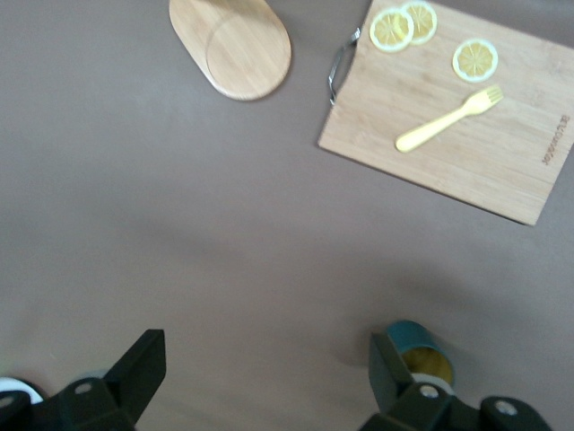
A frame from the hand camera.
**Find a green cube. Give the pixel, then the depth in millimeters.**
not in frame

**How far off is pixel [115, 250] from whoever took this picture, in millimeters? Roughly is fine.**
approximately 572 millimeters

